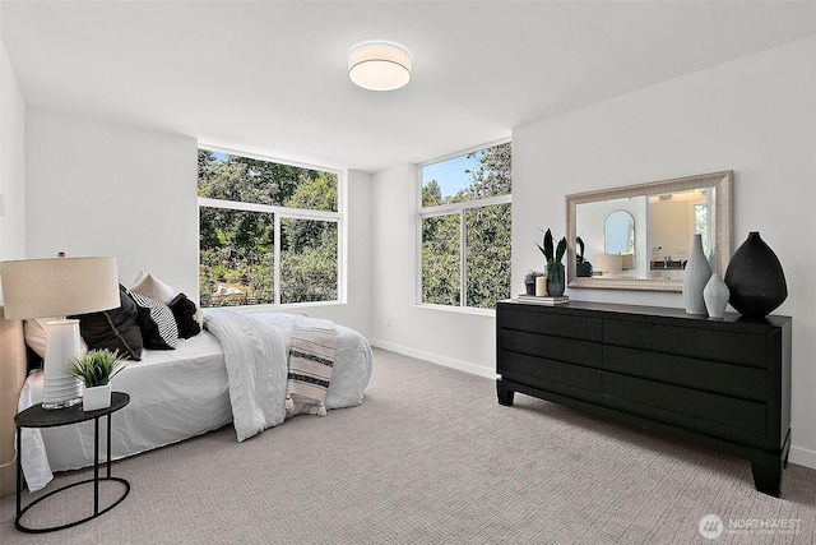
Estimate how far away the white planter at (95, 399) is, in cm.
192.6
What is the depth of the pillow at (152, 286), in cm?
340.0
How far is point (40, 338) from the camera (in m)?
2.307
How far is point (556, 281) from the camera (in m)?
3.248
